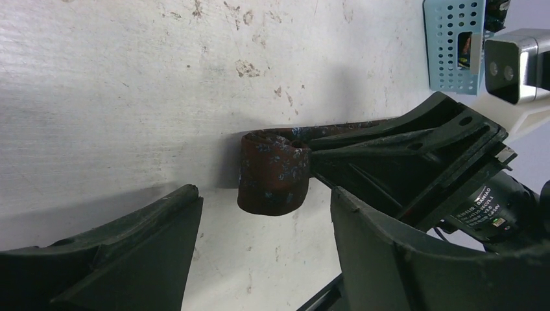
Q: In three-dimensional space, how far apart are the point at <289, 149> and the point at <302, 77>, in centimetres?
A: 10.2 centimetres
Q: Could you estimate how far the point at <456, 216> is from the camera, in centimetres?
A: 20.6 centimetres
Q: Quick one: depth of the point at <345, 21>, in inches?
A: 10.8 inches
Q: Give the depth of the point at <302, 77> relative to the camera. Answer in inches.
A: 9.2 inches
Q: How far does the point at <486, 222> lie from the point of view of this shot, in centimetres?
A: 20.3 centimetres
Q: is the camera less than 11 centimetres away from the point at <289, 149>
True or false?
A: false
